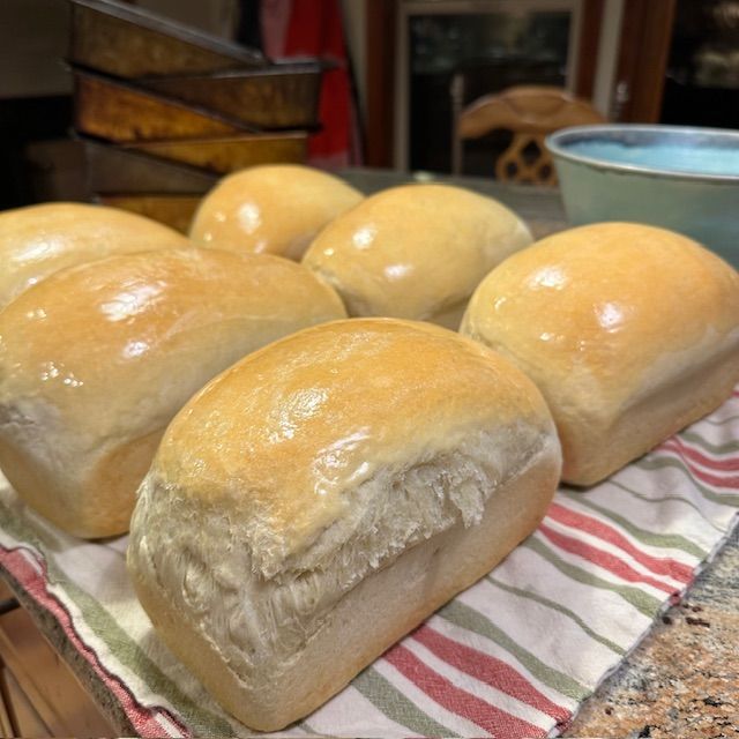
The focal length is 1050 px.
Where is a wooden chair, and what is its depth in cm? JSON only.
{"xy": [524, 128], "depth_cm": 269.6}
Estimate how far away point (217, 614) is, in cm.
90.4
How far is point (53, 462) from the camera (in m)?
1.083
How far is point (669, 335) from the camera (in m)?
1.185
